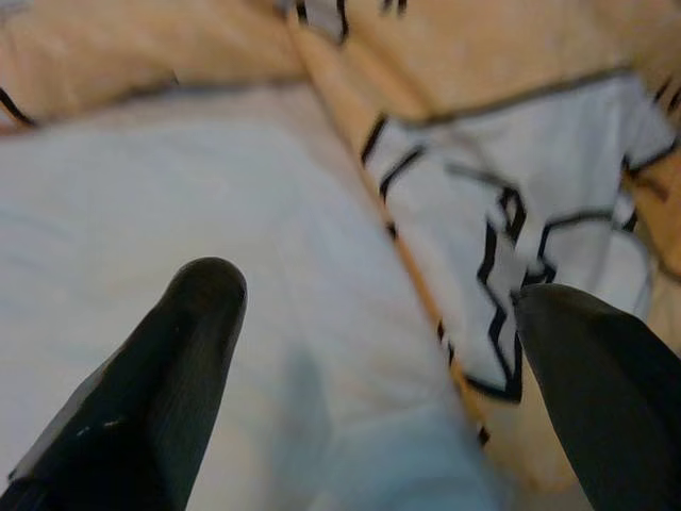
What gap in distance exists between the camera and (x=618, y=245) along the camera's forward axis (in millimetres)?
251

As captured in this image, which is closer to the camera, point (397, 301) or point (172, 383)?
point (172, 383)

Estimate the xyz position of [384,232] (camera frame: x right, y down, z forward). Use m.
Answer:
(0.021, -0.013, 0.221)

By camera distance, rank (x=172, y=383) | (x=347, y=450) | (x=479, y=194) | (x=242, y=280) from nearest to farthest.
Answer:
(x=172, y=383) → (x=242, y=280) → (x=347, y=450) → (x=479, y=194)

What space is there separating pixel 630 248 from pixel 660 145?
2.93 inches

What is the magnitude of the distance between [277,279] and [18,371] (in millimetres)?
114

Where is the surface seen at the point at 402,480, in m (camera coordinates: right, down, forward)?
(0.024, 0.090, 0.176)

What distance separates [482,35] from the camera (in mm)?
237

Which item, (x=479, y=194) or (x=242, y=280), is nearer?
(x=242, y=280)

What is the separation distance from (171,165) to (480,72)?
184 mm

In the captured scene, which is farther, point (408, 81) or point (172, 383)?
point (408, 81)

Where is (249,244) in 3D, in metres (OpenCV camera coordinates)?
(-0.048, -0.007, 0.221)

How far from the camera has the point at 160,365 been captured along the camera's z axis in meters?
0.064

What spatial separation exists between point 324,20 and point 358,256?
148mm

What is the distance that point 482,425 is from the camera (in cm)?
18.5

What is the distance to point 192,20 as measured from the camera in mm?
267

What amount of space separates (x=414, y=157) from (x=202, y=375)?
0.575 feet

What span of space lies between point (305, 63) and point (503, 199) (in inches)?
5.68

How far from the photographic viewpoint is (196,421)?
76 millimetres

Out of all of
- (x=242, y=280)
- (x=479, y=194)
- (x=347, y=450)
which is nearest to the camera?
(x=242, y=280)

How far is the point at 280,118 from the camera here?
0.904 ft

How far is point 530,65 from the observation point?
0.770ft

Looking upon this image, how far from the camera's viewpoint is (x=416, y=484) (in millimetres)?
177
